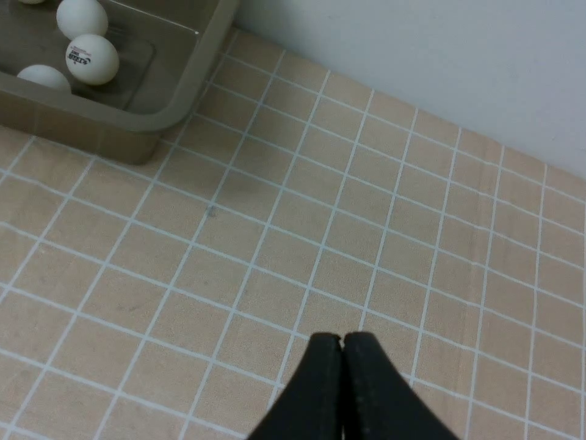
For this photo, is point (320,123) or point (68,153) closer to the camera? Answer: Looks like point (68,153).
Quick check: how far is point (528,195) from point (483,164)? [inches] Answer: approx 2.1 in
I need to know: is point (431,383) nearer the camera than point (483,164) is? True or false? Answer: True.
